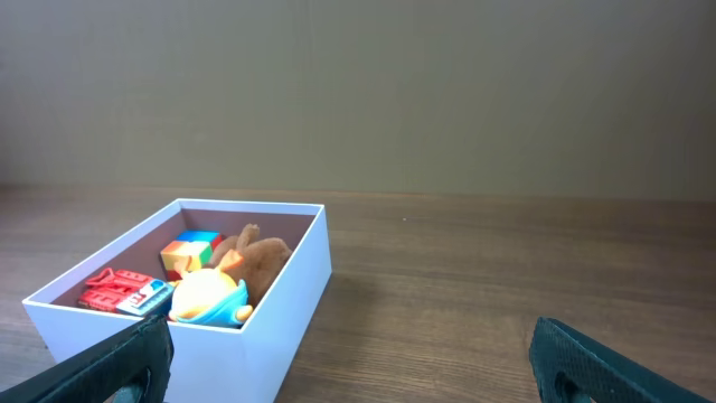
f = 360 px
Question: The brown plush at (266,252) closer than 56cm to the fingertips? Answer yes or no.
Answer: Yes

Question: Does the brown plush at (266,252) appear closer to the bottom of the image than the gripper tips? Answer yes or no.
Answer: No.

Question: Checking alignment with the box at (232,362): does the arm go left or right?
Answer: Confirmed: left.

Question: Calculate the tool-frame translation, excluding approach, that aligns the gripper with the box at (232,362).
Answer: Shift 8.3cm left and 13.0cm down.

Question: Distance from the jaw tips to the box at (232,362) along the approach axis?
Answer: It's 10.4cm.

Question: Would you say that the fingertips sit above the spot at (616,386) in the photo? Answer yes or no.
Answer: Yes.

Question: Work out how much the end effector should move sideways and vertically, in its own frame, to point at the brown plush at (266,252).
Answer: Move the gripper 8.0cm left and 10.6cm down.

